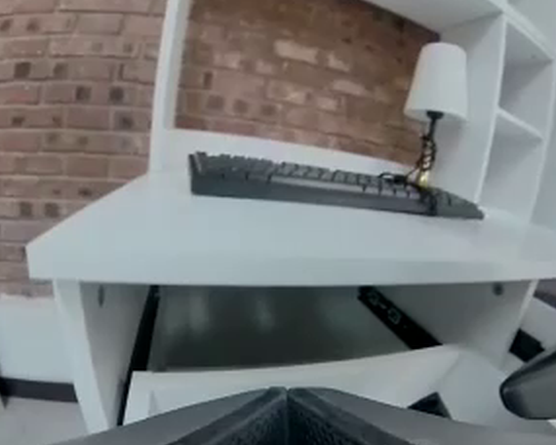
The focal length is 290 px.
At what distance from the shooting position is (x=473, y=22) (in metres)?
0.62

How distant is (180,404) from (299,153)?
0.62 metres

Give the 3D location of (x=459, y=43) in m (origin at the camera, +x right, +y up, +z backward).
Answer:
(0.485, 0.491, -0.666)

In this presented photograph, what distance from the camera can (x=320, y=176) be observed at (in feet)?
1.11

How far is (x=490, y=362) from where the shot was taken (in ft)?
0.87

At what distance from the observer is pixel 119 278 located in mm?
115

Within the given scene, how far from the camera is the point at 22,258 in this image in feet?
2.18

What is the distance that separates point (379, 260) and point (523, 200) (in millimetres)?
884

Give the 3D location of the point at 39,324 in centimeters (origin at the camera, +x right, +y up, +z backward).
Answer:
(-69.2, -28.6, -69.0)

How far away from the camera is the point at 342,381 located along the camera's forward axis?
233 millimetres

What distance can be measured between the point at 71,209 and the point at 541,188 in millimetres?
1419

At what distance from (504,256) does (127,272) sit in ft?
0.85

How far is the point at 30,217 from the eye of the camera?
0.65m

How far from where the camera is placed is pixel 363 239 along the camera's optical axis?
0.627ft

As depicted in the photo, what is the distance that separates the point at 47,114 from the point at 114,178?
23.7cm

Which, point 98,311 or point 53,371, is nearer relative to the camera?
point 98,311

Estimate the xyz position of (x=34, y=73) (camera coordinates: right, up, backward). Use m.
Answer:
(-0.595, 0.378, -0.570)

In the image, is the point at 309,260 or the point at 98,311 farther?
the point at 98,311

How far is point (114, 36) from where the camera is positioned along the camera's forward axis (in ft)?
1.99

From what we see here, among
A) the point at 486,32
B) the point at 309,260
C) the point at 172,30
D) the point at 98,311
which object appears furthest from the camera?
the point at 486,32

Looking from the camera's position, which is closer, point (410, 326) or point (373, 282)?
point (373, 282)

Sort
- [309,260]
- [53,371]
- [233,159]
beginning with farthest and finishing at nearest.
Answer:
[53,371], [233,159], [309,260]

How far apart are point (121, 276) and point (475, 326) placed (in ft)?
1.20
